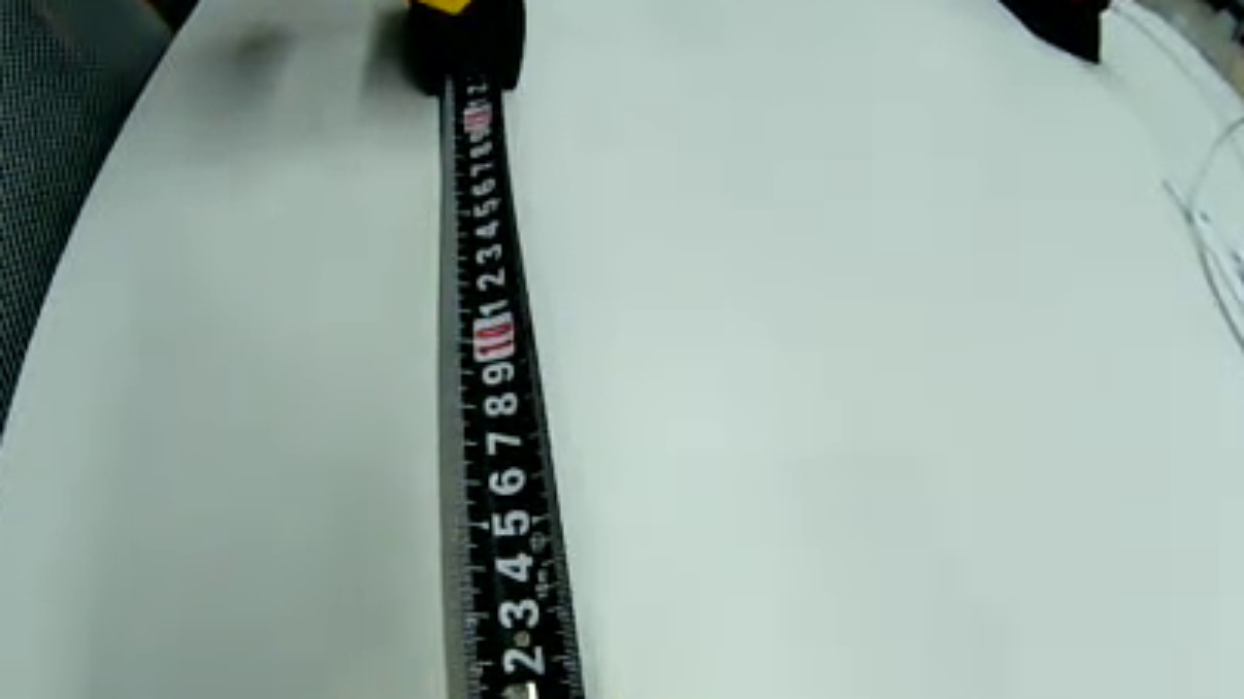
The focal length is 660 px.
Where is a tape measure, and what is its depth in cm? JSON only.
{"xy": [521, 691], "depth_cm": 11.4}
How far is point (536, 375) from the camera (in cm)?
16.3
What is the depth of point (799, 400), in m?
0.172
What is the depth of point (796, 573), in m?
0.148
